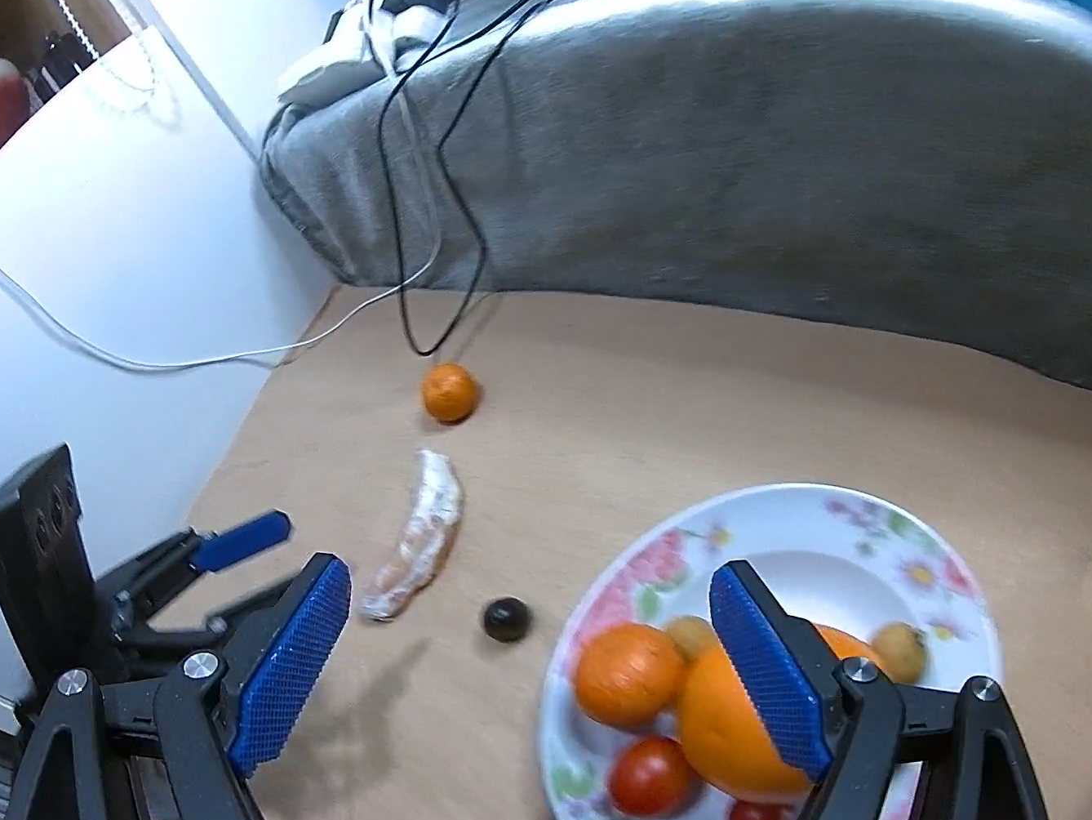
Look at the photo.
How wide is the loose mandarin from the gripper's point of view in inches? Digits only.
1.6
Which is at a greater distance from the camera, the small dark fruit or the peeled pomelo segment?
peeled pomelo segment
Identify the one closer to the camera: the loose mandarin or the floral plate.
floral plate
